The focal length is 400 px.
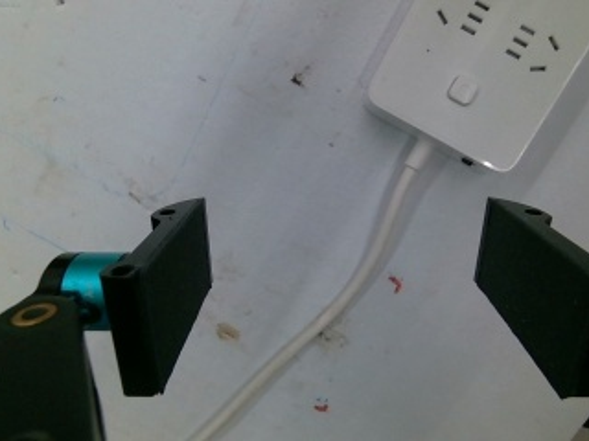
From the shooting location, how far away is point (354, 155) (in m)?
0.24

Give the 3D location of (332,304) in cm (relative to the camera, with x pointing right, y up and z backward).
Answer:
(2.4, -5.2, -24.9)

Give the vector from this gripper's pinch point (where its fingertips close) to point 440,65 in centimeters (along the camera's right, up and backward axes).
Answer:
(5.9, 8.0, -8.6)

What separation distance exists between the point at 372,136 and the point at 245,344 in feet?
0.51

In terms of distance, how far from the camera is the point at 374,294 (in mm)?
246

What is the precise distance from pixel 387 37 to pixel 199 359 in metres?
0.23

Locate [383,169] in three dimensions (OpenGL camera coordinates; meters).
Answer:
(0.053, 0.030, -0.236)

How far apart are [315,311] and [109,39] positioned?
211 mm

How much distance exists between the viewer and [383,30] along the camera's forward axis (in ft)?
0.74

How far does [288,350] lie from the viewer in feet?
0.84

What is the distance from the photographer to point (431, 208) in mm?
235

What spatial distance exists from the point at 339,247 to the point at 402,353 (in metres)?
0.08

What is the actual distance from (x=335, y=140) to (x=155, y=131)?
0.368 feet

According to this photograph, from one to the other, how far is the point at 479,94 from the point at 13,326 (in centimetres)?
20.7

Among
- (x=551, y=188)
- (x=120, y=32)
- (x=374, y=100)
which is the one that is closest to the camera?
(x=374, y=100)

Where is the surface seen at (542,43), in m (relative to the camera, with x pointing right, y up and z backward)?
(0.122, 0.087, -0.190)

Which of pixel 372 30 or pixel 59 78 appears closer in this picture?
pixel 372 30

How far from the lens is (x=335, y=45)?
23.1 cm

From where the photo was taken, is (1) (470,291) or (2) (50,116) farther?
(2) (50,116)

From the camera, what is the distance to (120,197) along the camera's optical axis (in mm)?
260

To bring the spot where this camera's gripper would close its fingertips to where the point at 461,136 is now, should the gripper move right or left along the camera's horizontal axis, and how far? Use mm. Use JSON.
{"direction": "right", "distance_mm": 71}

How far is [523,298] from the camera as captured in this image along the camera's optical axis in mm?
91

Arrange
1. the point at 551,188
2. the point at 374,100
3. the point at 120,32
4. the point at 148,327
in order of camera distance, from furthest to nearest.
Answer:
the point at 120,32 → the point at 551,188 → the point at 374,100 → the point at 148,327

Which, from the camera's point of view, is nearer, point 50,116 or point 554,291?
point 554,291

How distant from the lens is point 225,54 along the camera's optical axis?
24.0cm

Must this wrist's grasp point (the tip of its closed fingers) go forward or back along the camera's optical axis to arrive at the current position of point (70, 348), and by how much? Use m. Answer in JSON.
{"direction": "back", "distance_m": 0.052}

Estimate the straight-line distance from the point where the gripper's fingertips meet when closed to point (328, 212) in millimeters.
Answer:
132
